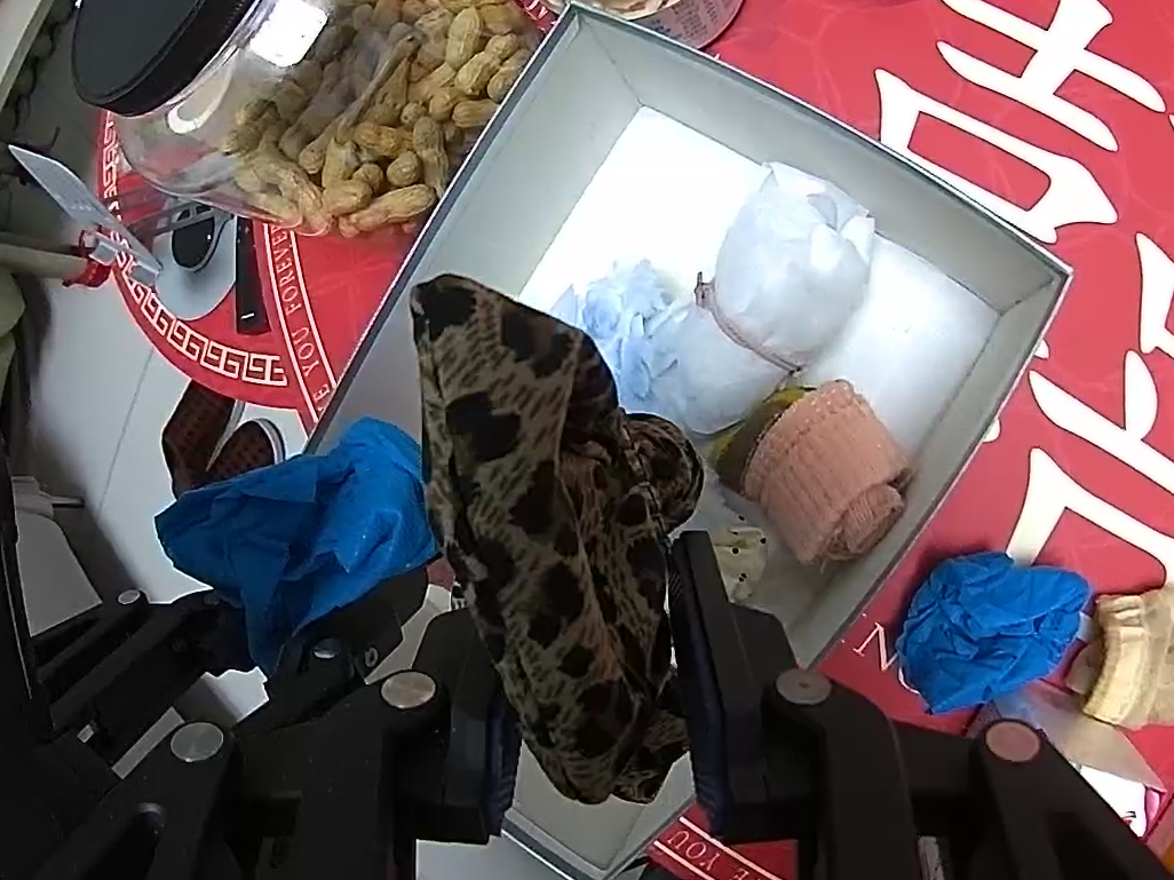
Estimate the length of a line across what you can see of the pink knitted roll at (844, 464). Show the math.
Physical size ≈ 5.7 cm
Edges: (771, 524), (886, 431)
Size in the image = √((886 - 771)² + (524 - 431)²) = 148 px
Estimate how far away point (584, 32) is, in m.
0.26
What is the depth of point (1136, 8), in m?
0.25
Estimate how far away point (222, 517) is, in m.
0.16
